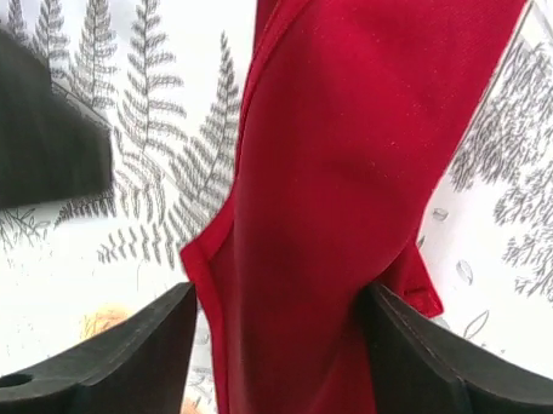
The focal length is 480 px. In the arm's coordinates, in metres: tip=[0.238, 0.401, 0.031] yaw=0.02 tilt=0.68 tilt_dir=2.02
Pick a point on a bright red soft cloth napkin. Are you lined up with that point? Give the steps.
Bright red soft cloth napkin: pixel (383, 33)
Spot straight below the gripper: (278, 294)
Gap right in the picture ~ 0.029 m
Gap up in the picture ~ 0.073 m
Picture right, in the arm's axes = (cos(yaw), sin(yaw)) = (cos(0.02), sin(0.02)) = (1.000, 0.020)
Picture up, in the arm's axes = (-sin(yaw), cos(yaw)) = (-0.020, 1.000)
Move = gap right * picture right + gap up * picture up = 0.029 * (1.000, 0.020) + 0.073 * (-0.020, 1.000) = (0.028, 0.074) m
New position = tip + move = (0.238, 0.401) + (0.028, 0.074) = (0.266, 0.475) m
Distance to move = sqrt(0.028**2 + 0.074**2) = 0.079 m
Lined up (within 0.02 m)? 0.079 >= 0.02, so no
